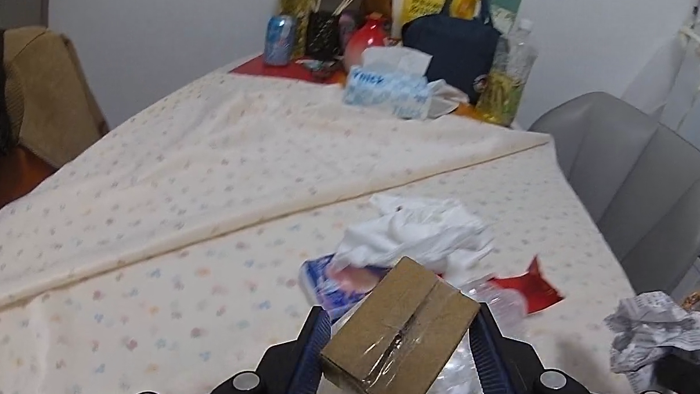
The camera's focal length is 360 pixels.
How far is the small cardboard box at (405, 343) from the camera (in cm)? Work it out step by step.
Real size ≈ 3.3 cm
Endpoints: (353, 309), (442, 368)
Apparent size = sqrt((442 - 353)^2 + (368 - 309)^2) = 107 px
Depth = focal length * real size / apparent size = 360 * 3.3 / 107 = 11.1 cm
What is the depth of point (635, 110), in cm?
69.3
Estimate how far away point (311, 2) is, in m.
0.757
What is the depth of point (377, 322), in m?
0.108
